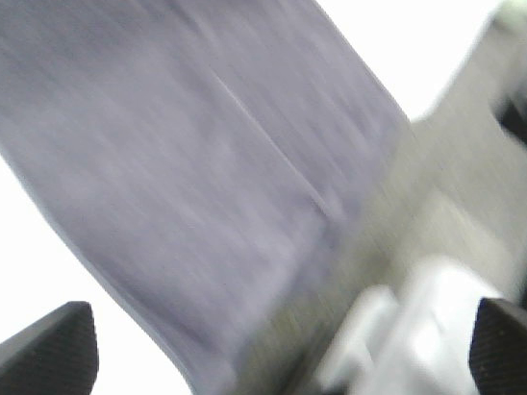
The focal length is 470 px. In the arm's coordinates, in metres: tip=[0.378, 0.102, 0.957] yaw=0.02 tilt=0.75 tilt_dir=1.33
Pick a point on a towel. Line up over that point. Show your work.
Towel: at (192, 143)
Where the gripper would land: (199, 366)
Error right in the image ≈ -0.018 m
Error up in the image ≈ 0.171 m
Image right, in the arm's axes = (cos(yaw), sin(yaw)) = (cos(0.02), sin(0.02)) = (1.000, 0.020)
Image up, in the arm's axes = (-sin(yaw), cos(yaw)) = (-0.020, 1.000)
Move = error right × image right + error up × image up = -0.018 × (1.000, 0.020) + 0.171 × (-0.020, 1.000) = (-0.021, 0.171) m
New position = tip + move = (0.378, 0.102) + (-0.021, 0.171) = (0.357, 0.273) m
Distance to move = √((-0.021)² + 0.171²) = 0.172 m
Lined up before moving (within 0.02 m)? 0.172 ≥ 0.02, so no
